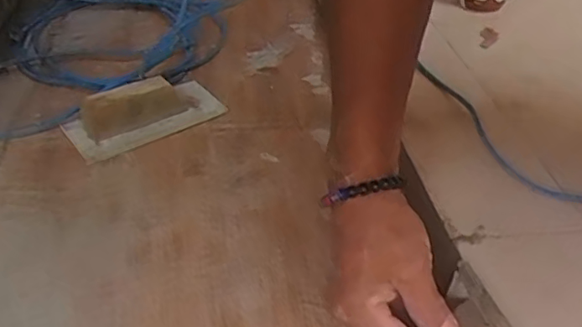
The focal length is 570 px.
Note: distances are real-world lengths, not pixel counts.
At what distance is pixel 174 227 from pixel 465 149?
11.17 inches

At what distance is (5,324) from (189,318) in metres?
0.133

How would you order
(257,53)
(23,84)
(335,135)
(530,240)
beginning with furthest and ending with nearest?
(257,53) → (23,84) → (530,240) → (335,135)

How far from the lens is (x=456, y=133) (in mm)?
569

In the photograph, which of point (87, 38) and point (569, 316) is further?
point (87, 38)

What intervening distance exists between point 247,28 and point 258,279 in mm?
459

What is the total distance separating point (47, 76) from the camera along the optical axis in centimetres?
67.3

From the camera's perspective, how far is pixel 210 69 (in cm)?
72.4

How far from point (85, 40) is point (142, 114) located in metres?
0.232

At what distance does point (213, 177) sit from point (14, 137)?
21.7 centimetres

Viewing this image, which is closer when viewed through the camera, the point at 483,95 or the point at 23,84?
the point at 483,95

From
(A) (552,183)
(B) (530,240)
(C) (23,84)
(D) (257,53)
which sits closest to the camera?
(B) (530,240)

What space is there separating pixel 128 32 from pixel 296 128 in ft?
1.090

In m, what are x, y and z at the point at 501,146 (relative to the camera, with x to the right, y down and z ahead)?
(0.194, -0.016, 0.530)

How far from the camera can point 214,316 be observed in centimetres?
43.4

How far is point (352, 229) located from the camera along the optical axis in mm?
360

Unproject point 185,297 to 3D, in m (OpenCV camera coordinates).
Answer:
(-0.082, 0.104, 0.447)

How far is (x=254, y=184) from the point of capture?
0.560 meters

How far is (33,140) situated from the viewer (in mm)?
591

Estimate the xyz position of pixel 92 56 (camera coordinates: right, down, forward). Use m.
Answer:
(-0.253, -0.136, 0.732)

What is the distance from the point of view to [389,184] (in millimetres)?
360

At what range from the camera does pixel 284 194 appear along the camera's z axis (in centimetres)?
55.0

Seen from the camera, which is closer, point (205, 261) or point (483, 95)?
point (205, 261)
